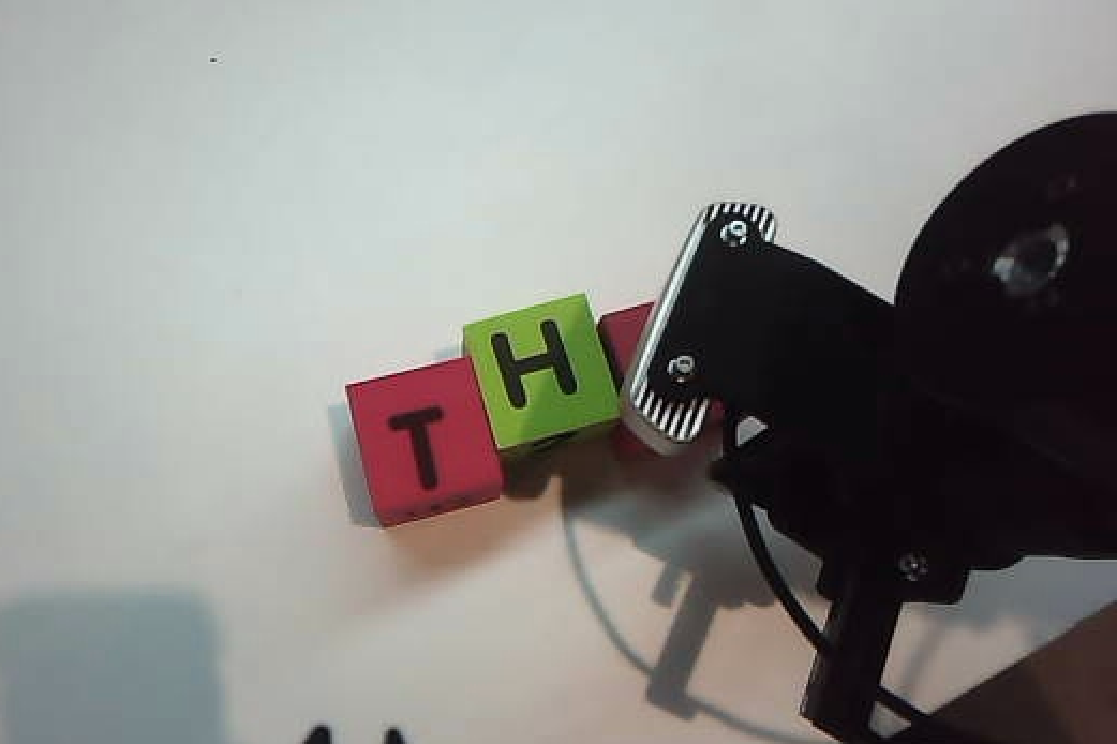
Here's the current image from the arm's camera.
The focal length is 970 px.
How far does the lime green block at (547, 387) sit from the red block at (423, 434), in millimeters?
51mm.
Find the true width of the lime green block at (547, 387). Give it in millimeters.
49mm.
